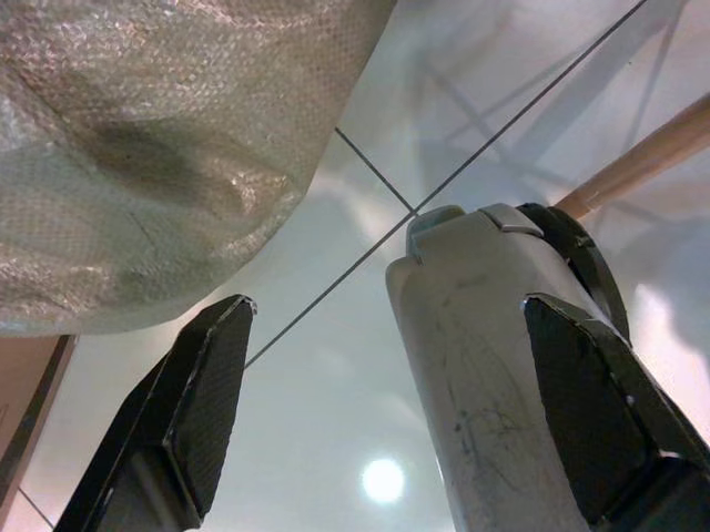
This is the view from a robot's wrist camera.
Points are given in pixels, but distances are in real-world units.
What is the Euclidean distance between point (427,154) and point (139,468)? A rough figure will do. Roughly 16 inches.
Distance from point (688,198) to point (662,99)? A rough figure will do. Roughly 4 inches.
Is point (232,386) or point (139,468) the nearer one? Point (139,468).
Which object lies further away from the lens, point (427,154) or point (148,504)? Point (427,154).
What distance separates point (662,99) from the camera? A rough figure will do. Roughly 16 inches.
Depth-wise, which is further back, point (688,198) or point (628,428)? Point (688,198).
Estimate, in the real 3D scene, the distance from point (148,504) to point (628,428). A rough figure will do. Roughly 3 inches.
